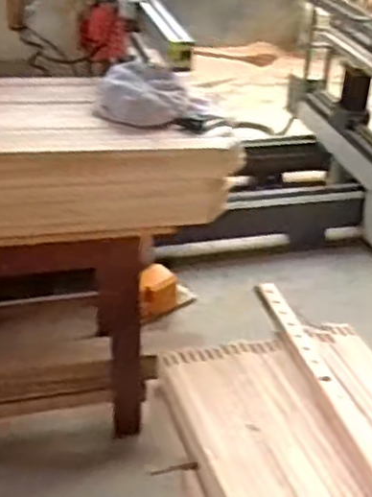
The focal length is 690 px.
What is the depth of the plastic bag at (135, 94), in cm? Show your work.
Edges: (96, 94), (187, 94)
Physical size ≈ 22.9 cm
Size in the image = 187 - 96 = 91 px
Depth = focal length · physical size / size in the image = 690 · 22.9 / 91 = 173.6 cm
